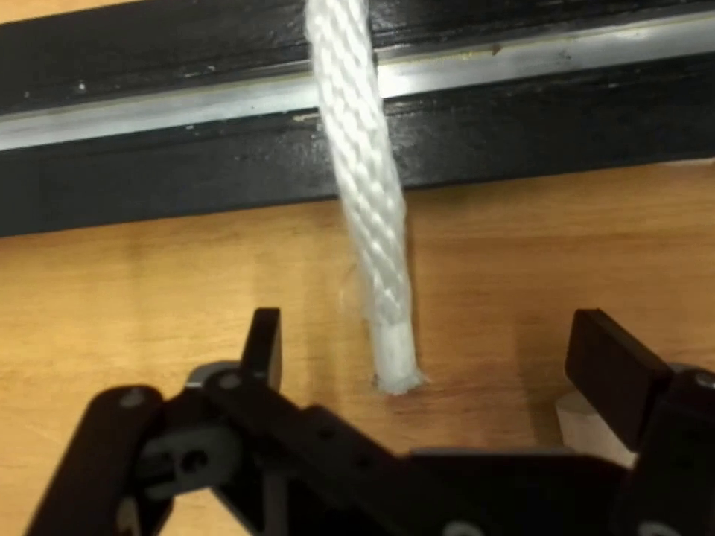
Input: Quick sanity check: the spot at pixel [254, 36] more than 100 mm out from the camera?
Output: yes
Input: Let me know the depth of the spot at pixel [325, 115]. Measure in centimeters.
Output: approximately 15.1 cm
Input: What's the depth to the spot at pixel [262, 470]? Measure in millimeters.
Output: approximately 96 mm
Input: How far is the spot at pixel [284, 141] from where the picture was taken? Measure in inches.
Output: approximately 6.4 in
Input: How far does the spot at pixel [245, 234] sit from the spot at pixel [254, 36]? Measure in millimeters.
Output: approximately 83 mm
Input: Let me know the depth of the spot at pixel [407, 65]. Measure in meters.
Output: approximately 0.161 m
